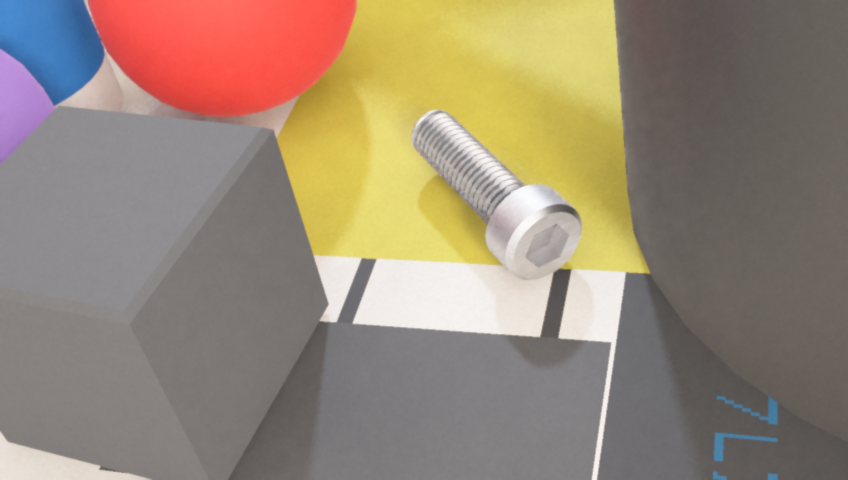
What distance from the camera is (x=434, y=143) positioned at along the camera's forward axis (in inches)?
9.40

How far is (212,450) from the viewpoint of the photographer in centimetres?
18.6

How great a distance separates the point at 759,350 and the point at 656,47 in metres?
0.056

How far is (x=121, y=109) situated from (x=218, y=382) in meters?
0.136

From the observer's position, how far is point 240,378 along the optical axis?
19.2cm

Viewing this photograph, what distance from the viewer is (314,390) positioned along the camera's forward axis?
207 mm

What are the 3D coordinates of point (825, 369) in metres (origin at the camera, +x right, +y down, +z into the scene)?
(0.066, 0.021, 0.171)

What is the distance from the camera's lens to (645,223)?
20.8 cm

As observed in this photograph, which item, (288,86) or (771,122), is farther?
(288,86)

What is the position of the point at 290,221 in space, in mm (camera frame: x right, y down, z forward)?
(-26, -4, 201)

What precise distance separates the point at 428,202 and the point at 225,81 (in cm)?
5.8

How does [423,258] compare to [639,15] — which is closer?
[639,15]

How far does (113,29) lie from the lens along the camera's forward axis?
0.822 feet

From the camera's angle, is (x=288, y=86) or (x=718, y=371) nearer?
(x=718, y=371)

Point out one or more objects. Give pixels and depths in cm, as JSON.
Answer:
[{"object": "cube", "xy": [149, 290], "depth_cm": 16.3}]

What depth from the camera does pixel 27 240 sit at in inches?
6.93

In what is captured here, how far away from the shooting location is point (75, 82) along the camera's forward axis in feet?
0.903
